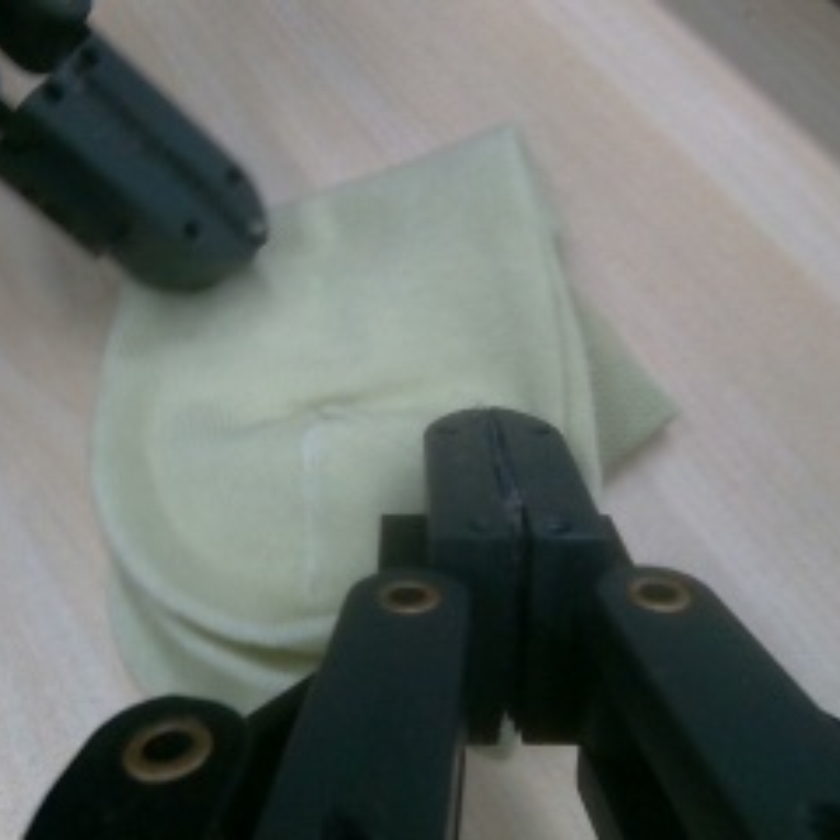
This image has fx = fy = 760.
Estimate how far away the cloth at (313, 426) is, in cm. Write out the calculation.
Actual size: about 8.7 cm
Edge pixels: (113, 541), (565, 282)
Apparent size = sqrt((565 - 113)^2 + (541 - 282)^2) = 521 px
Distance = focal length * actual size / apparent size = 760 * 8.7 / 521 = 12.7 cm
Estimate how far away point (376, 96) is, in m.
0.171
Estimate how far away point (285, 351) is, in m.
0.138
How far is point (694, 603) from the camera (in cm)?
6.7
